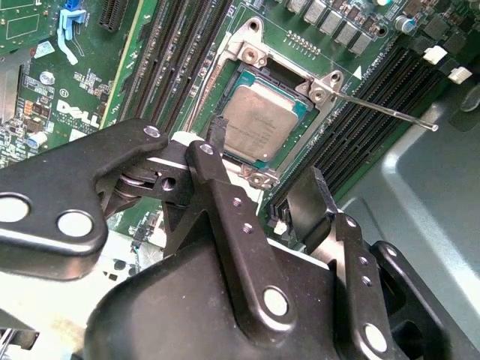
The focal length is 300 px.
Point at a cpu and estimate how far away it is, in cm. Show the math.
Position in the image: (259, 124)
Edge pixels: (240, 157), (278, 85)
Size in pixels = sqrt((278 - 240)^2 + (157 - 85)^2) = 81 px
Actual size: about 5.1 cm
Distance from the camera = focal length * actual size / size in pixels = 300 * 5.1 / 81 = 18.9 cm
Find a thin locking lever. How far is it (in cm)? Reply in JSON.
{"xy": [390, 112], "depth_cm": 13.2}
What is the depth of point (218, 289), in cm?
6.6
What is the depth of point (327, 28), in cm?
15.2
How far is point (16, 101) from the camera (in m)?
0.18
